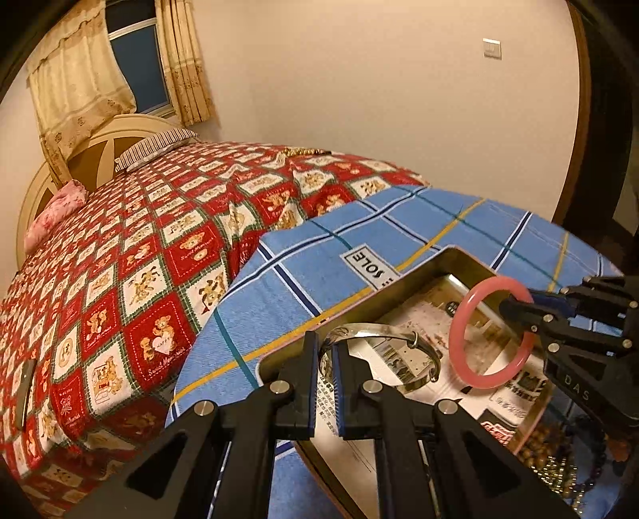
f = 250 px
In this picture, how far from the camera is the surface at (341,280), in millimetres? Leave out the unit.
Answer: 238
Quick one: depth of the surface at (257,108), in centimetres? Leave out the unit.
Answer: 185.7
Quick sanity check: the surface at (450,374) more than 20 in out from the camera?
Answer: No.
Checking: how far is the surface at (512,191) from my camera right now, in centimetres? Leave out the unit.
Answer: 89.5
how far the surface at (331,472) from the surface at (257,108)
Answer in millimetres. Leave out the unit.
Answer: 2492
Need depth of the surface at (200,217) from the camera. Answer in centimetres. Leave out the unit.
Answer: 38.0
